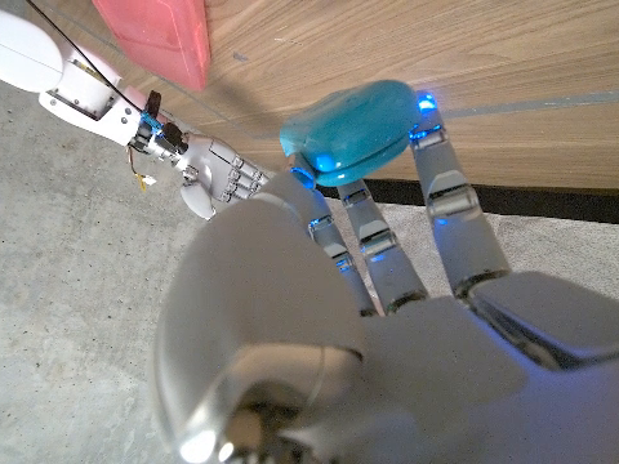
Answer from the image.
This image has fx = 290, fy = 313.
Query: depth from camera for the box at [156, 40]
Round it.
Result: 0.35 metres
Query: Which would the camera see as farther away: the spot at [87, 411] or the spot at [433, 47]?
Result: the spot at [87, 411]
Query: Guess how far the spot at [30, 173] is from the lens. Round it.
Result: 0.64 metres
Query: Quick one: depth of the spot at [415, 63]? Round it.
Result: 0.35 metres
Query: Which is more close to camera, the spot at [183, 29] or the spot at [592, 186]?
Result: the spot at [183, 29]
Query: Say the depth of the spot at [138, 371]. Round it.
Result: 0.89 metres
